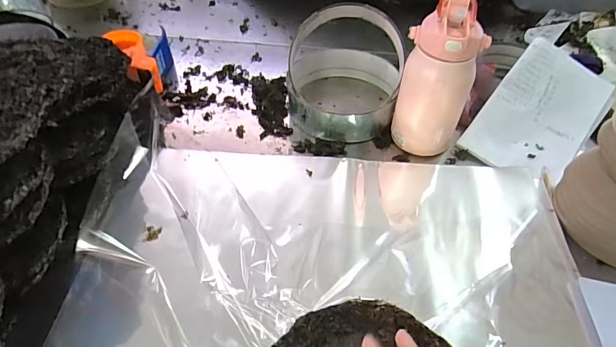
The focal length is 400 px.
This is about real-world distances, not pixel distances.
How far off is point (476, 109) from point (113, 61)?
1.901 ft

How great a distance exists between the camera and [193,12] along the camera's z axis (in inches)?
36.95

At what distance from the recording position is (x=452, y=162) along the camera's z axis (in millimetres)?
628

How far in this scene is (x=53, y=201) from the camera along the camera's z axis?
472mm

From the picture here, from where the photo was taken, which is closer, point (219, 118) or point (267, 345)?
point (267, 345)

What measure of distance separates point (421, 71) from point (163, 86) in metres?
0.467

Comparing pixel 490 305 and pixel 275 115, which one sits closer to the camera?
pixel 490 305

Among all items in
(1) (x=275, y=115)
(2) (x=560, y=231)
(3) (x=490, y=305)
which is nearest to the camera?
(3) (x=490, y=305)

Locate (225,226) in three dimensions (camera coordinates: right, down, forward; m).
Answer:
(-0.111, 0.071, 0.540)

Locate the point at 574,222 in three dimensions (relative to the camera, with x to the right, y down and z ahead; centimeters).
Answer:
(36.2, 6.7, 52.6)

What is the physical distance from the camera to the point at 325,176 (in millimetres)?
601

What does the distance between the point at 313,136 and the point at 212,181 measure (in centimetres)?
18.5

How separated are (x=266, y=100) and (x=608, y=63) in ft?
2.280

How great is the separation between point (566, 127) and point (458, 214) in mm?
257

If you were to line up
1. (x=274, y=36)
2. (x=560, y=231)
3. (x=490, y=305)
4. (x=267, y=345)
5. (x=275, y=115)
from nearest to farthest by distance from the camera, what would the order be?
(x=267, y=345) → (x=490, y=305) → (x=560, y=231) → (x=275, y=115) → (x=274, y=36)

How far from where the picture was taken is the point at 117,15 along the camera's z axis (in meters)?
0.906

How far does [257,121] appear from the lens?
0.691 metres

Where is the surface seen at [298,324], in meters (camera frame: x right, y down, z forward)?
(-0.008, 0.137, 0.362)

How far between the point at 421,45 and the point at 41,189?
19.23 inches

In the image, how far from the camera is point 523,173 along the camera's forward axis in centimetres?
60.4

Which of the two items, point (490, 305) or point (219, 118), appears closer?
point (490, 305)

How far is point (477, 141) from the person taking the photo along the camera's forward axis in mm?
642

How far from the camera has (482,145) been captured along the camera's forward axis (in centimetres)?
63.8
